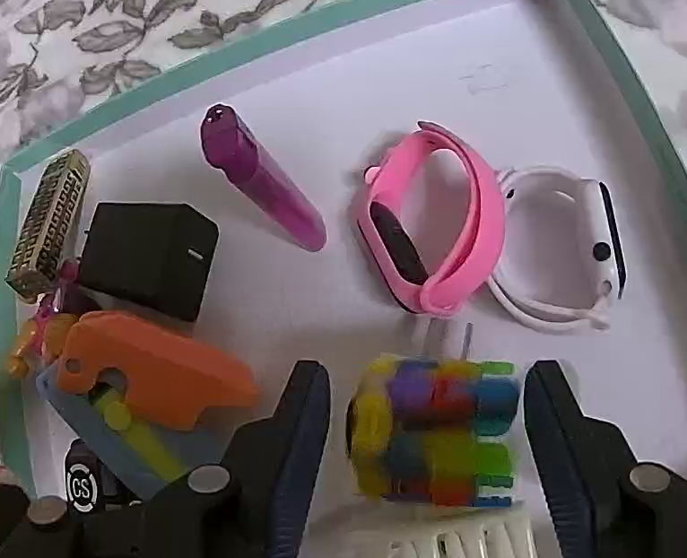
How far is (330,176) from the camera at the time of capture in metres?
0.217

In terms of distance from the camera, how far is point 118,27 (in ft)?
0.940

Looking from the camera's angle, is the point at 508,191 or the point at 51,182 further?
the point at 51,182

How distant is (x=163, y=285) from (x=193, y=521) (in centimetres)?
13.5

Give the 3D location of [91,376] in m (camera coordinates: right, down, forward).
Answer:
(-0.085, 0.033, 0.169)

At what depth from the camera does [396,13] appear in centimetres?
21.5

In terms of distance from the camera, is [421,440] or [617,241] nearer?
[421,440]

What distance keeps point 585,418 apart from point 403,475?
5.1 centimetres

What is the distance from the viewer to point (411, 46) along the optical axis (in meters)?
0.223

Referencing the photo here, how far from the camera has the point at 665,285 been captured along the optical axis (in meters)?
0.170

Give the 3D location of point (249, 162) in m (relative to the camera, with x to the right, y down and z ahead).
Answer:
(-0.026, -0.031, 0.148)

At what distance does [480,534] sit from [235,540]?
7.9 centimetres

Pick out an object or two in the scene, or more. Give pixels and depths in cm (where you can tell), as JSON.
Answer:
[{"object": "purple tube", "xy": [263, 175], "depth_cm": 15.6}, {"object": "black charger", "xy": [151, 260], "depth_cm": 19.8}, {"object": "white watch", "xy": [568, 247]}, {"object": "gold strap", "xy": [52, 224], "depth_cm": 22.0}, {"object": "tray", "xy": [442, 40], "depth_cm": 22.0}, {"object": "blurred multicoloured cylinder toy", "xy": [433, 431], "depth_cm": 12.8}]

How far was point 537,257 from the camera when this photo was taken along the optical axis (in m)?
0.186

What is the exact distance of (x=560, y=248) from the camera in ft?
0.604

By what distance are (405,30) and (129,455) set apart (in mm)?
205

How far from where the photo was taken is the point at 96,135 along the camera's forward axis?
247mm
